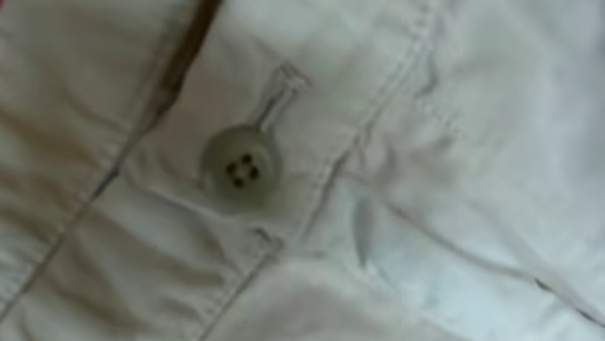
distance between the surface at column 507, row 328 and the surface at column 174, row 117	116 millimeters
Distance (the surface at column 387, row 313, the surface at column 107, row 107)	92 millimeters
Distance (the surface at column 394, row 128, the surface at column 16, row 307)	96 millimeters
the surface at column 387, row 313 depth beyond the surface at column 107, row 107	44 millimeters
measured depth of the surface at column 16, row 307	132 millimeters
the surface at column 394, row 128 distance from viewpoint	147 millimeters
